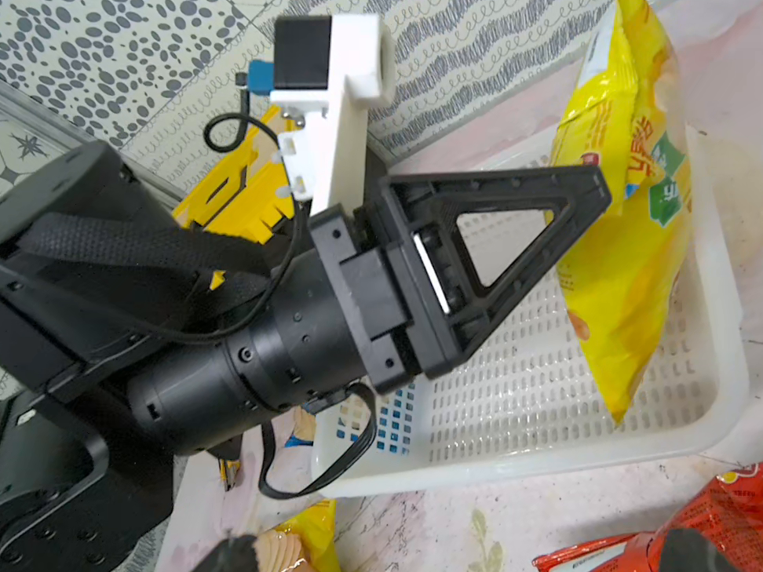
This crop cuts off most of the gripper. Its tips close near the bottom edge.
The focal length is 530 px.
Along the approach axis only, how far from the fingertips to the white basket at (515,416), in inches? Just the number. 12
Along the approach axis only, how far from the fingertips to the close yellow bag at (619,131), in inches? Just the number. 6
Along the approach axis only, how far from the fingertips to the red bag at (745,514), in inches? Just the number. 5
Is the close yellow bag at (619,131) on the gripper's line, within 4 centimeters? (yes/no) no
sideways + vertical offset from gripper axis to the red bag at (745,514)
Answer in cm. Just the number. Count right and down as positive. [+15, +15]
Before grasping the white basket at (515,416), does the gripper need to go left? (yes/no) no
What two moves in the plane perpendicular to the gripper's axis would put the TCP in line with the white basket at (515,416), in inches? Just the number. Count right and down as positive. [+2, +9]
